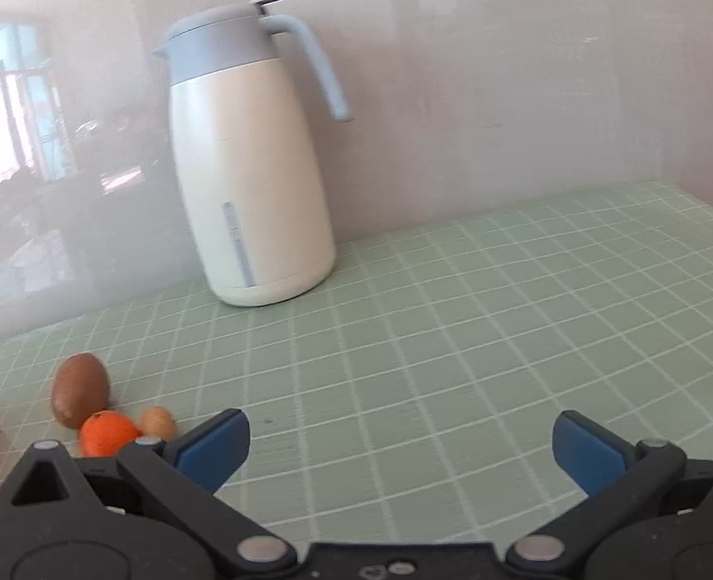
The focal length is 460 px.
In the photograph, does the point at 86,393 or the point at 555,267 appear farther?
the point at 555,267

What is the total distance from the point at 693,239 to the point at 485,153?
247mm

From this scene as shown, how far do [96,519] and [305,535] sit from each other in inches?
6.43

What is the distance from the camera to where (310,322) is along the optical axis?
0.371 m

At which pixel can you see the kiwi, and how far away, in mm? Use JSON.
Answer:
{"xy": [80, 389], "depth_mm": 284}

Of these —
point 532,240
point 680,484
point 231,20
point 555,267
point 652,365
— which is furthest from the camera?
point 532,240

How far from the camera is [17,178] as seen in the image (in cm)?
43.8

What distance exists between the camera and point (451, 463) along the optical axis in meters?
0.221

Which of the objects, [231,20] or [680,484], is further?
[231,20]

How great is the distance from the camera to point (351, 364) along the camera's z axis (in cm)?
31.3

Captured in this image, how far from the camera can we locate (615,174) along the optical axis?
0.526 meters

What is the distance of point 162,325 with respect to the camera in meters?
0.417

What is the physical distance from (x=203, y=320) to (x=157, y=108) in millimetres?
230

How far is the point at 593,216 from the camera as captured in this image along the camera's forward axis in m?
0.452

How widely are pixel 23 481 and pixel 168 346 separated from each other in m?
0.332

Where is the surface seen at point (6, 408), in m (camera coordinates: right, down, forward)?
(-0.329, 0.105, 0.336)

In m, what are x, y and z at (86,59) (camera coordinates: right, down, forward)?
(-0.298, -0.247, 0.401)

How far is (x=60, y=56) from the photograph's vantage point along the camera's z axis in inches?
15.48
